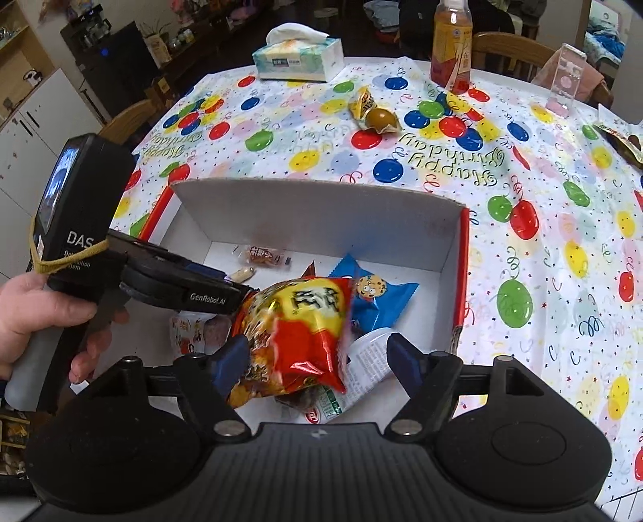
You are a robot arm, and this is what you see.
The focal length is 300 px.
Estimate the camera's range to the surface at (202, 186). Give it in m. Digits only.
0.272
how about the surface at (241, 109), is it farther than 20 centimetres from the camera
yes
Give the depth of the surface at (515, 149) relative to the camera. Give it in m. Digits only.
0.333
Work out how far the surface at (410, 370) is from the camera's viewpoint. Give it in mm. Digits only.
99
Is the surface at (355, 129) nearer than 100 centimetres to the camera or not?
yes
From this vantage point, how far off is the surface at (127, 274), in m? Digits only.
0.140
